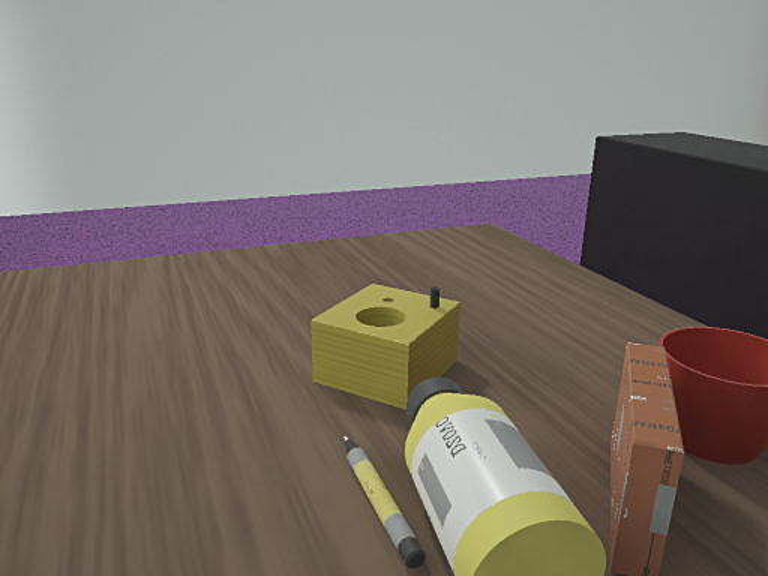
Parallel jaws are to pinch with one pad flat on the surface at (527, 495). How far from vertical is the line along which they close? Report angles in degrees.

Around 1°

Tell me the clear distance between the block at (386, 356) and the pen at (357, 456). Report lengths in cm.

Around 4.6 centimetres

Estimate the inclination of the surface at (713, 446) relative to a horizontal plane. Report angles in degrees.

Around 72°

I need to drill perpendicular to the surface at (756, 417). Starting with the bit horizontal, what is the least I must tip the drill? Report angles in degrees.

Around 9°

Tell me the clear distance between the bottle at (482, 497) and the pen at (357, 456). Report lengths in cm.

Around 0.8 centimetres

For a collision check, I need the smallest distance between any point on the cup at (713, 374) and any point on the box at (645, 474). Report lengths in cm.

Around 1.0 centimetres

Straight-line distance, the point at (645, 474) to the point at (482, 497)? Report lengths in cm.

Around 6.3 centimetres

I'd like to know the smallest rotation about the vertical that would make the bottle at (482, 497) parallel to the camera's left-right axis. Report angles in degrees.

Around 77°

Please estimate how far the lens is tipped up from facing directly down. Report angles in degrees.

Around 69°

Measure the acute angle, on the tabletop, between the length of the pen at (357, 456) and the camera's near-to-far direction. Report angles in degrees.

Around 21°

